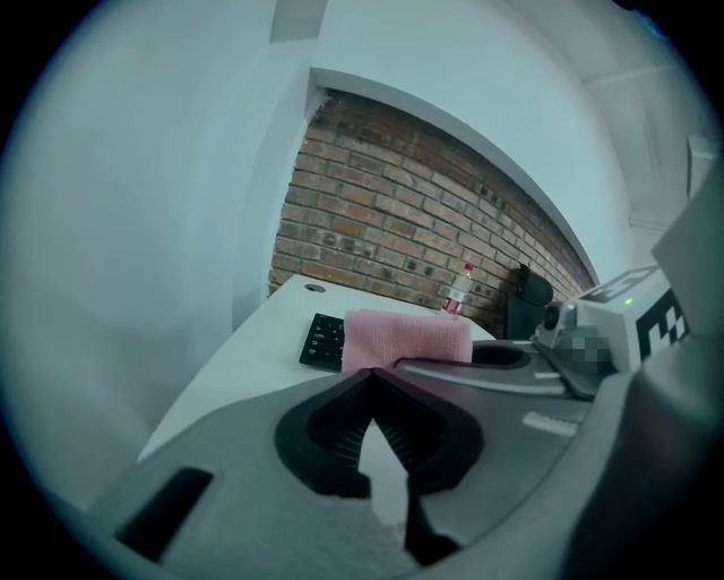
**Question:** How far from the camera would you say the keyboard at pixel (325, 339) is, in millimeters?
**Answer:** 260 millimeters

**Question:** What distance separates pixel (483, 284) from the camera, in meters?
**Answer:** 0.725 meters

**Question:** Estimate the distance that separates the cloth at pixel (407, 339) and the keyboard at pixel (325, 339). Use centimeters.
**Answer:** 18.0 centimeters

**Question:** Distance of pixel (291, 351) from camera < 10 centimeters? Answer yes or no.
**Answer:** no

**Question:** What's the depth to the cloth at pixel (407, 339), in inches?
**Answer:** 4.5 inches

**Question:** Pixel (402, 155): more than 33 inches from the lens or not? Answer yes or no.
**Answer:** no

